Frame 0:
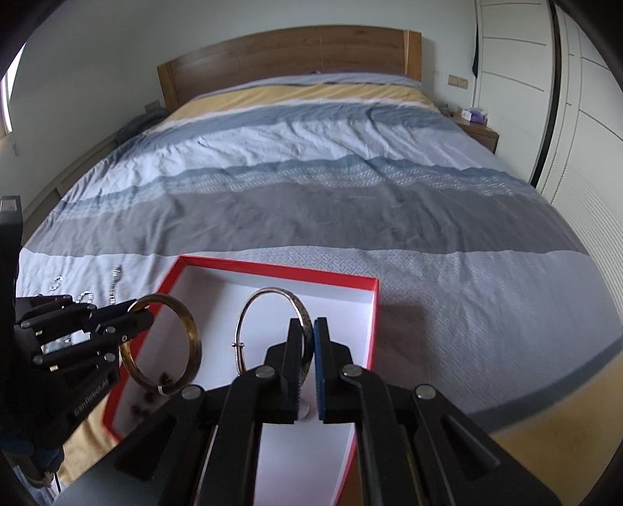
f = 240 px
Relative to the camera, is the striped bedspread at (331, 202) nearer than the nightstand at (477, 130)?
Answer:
yes
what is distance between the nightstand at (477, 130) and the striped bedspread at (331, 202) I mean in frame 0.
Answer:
approx. 144.9 cm
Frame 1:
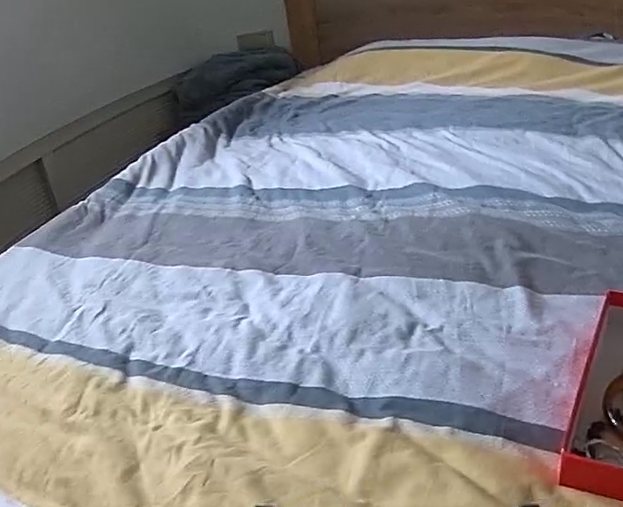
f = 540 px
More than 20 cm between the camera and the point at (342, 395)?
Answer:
yes
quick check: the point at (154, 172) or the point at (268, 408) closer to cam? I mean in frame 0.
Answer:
the point at (268, 408)
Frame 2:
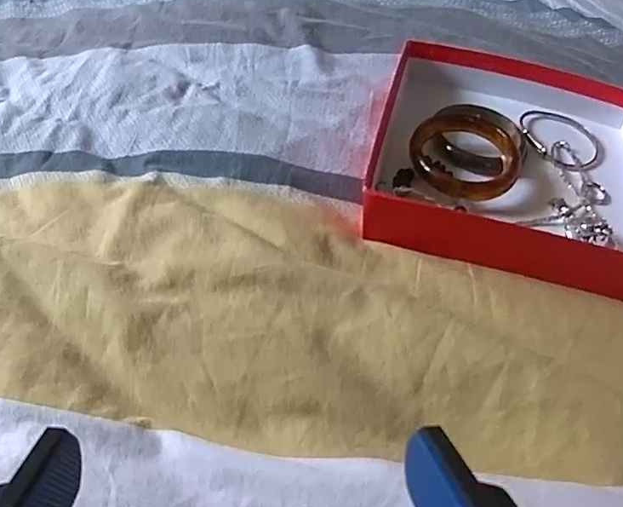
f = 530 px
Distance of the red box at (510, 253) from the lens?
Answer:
approx. 27.5 cm
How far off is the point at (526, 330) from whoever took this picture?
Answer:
approx. 25.4 cm
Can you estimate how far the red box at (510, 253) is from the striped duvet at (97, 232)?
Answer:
approx. 23.6 cm
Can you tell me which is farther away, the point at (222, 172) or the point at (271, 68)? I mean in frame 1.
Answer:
the point at (271, 68)
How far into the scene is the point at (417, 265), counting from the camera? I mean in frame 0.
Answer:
approx. 24.0 cm
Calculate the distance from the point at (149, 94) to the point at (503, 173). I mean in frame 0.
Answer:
approx. 225.5 cm
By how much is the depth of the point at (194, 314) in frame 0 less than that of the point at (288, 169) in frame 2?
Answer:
10.8 cm
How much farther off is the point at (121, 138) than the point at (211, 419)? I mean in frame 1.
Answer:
approx. 146.1 cm
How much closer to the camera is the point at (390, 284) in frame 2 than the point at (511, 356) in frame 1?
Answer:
16.5 cm
